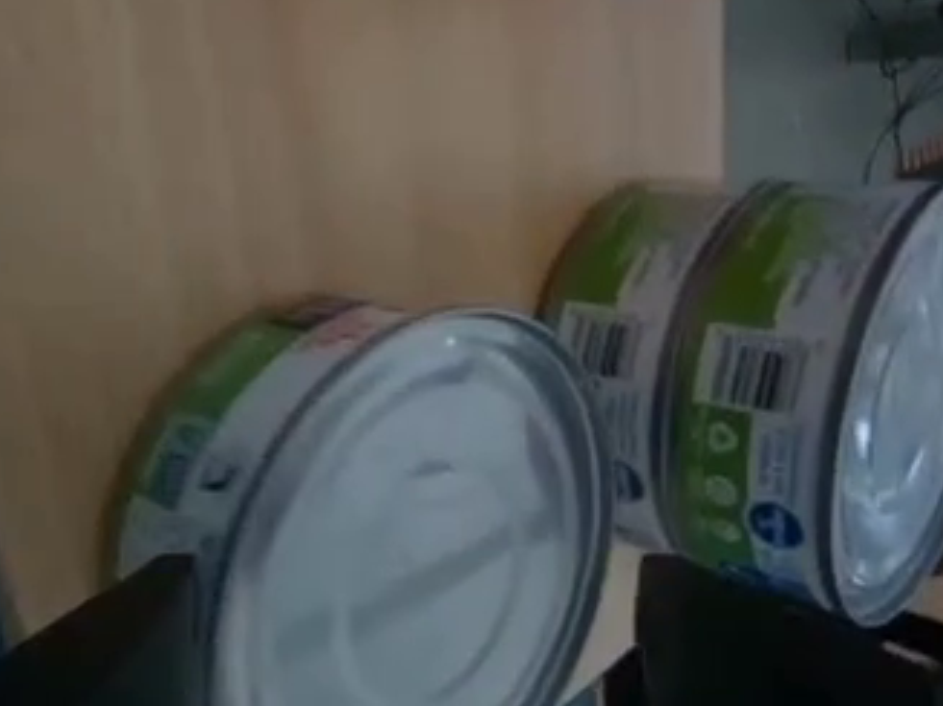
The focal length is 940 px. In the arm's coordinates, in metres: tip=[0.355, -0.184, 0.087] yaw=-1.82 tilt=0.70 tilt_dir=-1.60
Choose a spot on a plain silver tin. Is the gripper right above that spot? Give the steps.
Plain silver tin: at (382, 569)
Spot straight below the gripper: (336, 550)
Offset right in the picture: about 0.009 m
Offset up in the picture: about -0.005 m
Picture right, in the arm's axes = (cos(yaw), sin(yaw)) = (cos(-1.82), sin(-1.82)) = (-0.247, -0.969)
Picture up, in the arm's axes = (-sin(yaw), cos(yaw)) = (0.969, -0.247)
Move = offset right * picture right + offset up * picture up = 0.009 * (-0.247, -0.969) + (-0.005) * (0.969, -0.247) = (-0.007, -0.007) m
Target = tip + move = (0.355, -0.184) + (-0.007, -0.007) = (0.348, -0.191) m
Distance to move = sqrt((-0.007)^2 + (-0.007)^2) = 0.010 m
Lined up (within 0.02 m)? 0.010 < 0.02, so yes
